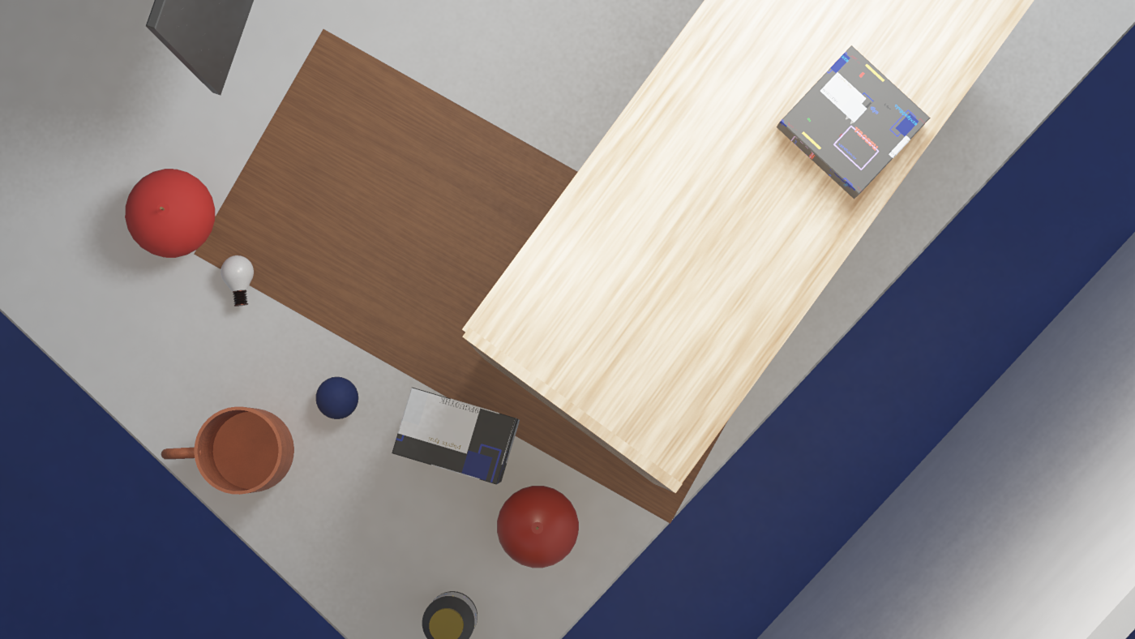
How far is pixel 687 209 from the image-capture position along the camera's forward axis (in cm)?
176.0

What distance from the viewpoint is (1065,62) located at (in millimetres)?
2217

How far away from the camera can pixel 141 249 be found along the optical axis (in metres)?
2.207

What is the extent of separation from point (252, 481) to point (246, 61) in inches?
15.63

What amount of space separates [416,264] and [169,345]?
0.802 feet

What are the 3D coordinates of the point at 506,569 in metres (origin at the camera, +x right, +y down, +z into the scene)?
(-0.057, 0.234, 2.191)

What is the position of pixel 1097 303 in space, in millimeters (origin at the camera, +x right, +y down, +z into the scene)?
(654, -20, 2887)

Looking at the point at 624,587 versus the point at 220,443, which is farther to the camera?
the point at 624,587

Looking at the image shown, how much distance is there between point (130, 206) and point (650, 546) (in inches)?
45.45

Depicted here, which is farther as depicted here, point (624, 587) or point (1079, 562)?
point (624, 587)

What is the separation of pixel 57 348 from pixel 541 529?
0.491 metres

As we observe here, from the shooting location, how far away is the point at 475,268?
220.6 cm

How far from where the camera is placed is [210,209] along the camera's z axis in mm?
2158

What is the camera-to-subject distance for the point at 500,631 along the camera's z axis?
2188 millimetres

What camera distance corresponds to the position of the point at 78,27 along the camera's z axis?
2218mm

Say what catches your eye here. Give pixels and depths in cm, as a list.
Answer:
- bottle (450, 617): 207.2 cm

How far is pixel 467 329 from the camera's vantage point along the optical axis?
1.755 m

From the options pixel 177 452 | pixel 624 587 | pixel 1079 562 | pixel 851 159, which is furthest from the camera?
pixel 624 587
